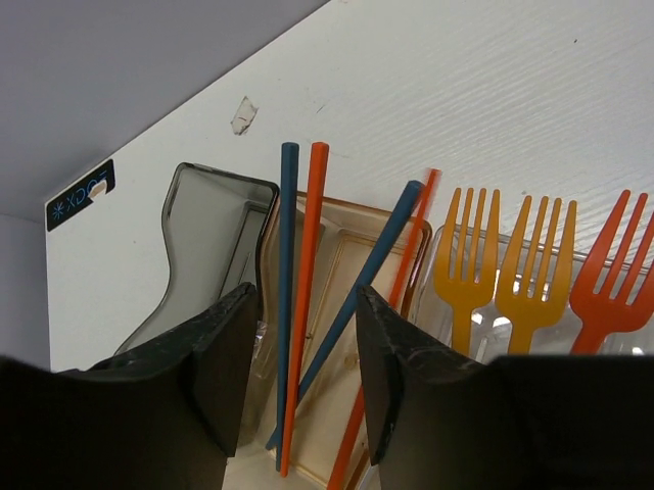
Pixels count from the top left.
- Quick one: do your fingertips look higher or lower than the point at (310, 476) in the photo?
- higher
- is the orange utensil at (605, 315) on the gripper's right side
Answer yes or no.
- yes
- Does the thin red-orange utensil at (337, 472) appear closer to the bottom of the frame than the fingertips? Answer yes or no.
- yes
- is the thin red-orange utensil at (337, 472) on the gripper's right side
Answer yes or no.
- yes
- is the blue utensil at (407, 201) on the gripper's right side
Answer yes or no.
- yes
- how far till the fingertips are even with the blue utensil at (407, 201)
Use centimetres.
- 3.5 centimetres
